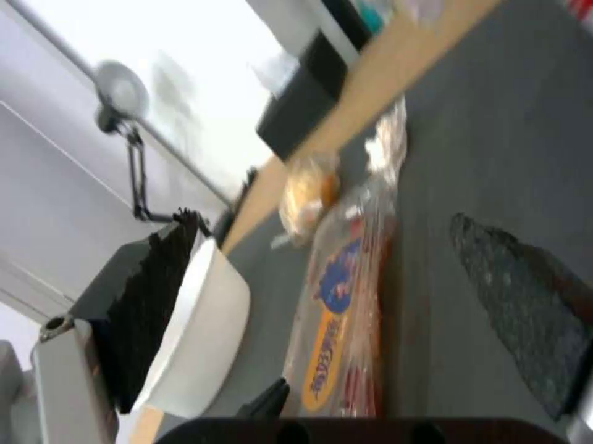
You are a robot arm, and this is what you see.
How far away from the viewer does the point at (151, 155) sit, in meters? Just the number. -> 1.056
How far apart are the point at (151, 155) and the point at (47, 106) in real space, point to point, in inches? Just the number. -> 14.6
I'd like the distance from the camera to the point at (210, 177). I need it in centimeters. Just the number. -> 111.2
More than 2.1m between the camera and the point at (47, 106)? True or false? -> false
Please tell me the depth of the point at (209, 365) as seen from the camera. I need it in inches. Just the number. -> 17.1
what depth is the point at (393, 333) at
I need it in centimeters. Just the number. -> 24.0
